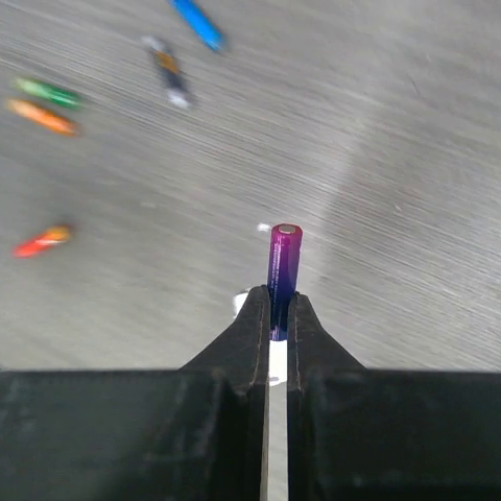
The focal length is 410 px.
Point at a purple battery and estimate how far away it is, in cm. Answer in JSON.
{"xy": [285, 235], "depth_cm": 13.6}
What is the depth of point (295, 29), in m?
0.230
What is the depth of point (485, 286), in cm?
23.1
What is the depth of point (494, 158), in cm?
21.9
